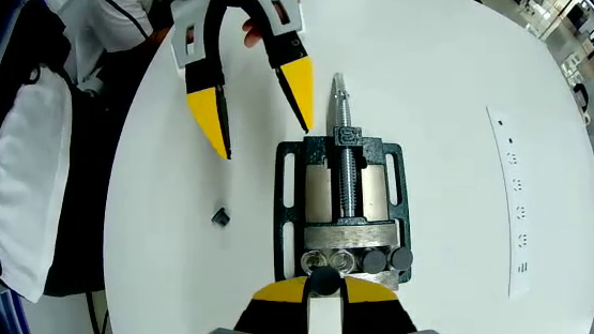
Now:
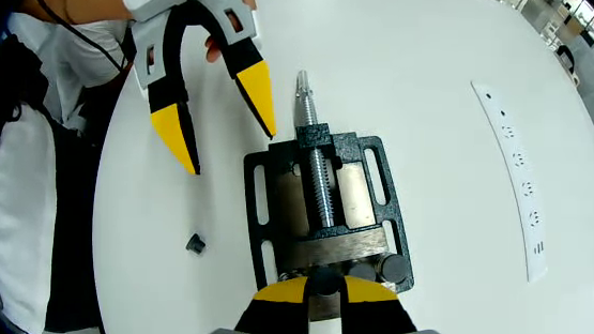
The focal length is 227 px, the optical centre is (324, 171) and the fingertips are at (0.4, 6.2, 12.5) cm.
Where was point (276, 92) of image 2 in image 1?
[316, 90]
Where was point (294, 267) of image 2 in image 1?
[317, 247]
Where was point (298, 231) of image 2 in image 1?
[321, 217]
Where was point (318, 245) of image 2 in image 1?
[339, 231]
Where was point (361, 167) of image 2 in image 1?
[382, 170]
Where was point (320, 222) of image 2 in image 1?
[343, 211]
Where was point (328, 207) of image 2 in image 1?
[351, 199]
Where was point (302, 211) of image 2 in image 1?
[327, 200]
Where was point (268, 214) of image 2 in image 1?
[293, 198]
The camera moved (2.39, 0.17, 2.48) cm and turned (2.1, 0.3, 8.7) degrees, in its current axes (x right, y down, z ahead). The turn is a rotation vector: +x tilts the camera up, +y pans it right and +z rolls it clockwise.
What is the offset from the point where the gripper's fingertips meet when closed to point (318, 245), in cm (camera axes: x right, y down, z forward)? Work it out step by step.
In image 1: (339, 231)
Lens distortion: small
With the camera's turn undone = (339, 231) rotated by (-2.1, -0.3, -8.7) degrees = (348, 237)
Parallax in x = 348 - 318 = 30 px
Pixels from centre = 348 - 324 = 24 px
Depth = (focal length × move right - pixels from centre × move ahead) / parallax = (227 × 2.39 - 24 × 2.48) / 30 = (542.53 - 59.52) / 30 = 483.01 / 30 = 16.1 cm
Right of the camera ≈ -0.5 cm
Down from the camera ≈ 5.5 cm
From the fingertips = (right, down, depth) - fingertips = (-0.5, 5.5, 16.1) - (0.4, 6.2, 12.5) = (-0.9, -0.7, 3.6) cm
Would closing now pinch that exact spot? no
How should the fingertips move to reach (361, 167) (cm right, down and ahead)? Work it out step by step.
In image 1: (382, 170)
Lens distortion: small
With the camera's turn undone = (382, 170) rotated by (-2.1, -0.3, -8.7) degrees = (381, 170)
Parallax in x = 381 - 361 = 20 px
Pixels from centre = 381 - 324 = 57 px
Depth = (focal length × move right - pixels from centre × move ahead) / parallax = (227 × 2.39 - 57 × 2.48) / 20 = (542.53 - 141.36) / 20 = 401.17 / 20 = 20.1 cm
Right of the camera = (x - centre x) × depth / focal length = (361 - 324) × 20.1 / 227 = 3.3 cm
Down from the camera = (y - centre y) × depth / focal length = (167 - 171) × 20.1 / 227 = -0.4 cm
From the fingertips = (right, down, depth) - fingertips = (3.3, -0.4, 20.1) - (0.4, 6.2, 12.5) = (2.9, -6.6, 7.6) cm
Would closing now pinch that exact spot? no
